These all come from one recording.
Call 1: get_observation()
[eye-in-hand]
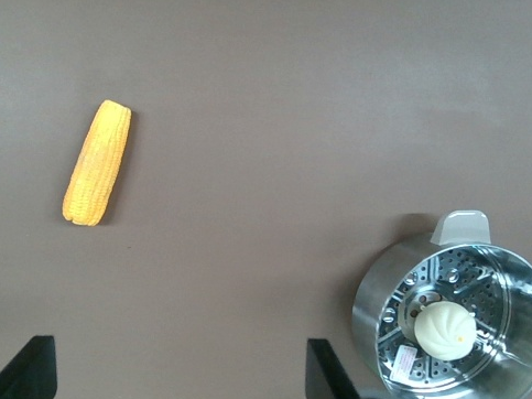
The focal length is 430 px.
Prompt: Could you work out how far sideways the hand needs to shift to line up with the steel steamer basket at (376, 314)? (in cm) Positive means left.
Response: -21.5

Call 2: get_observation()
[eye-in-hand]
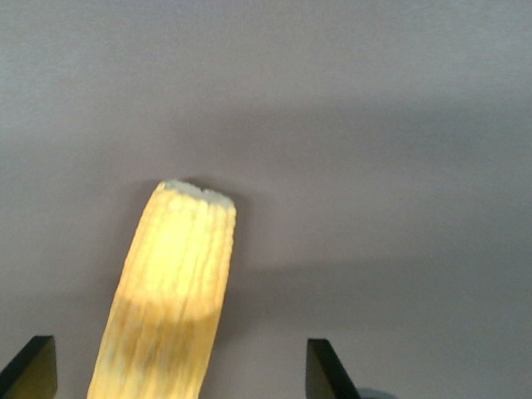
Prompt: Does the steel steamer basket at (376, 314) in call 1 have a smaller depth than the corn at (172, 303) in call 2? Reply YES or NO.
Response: NO

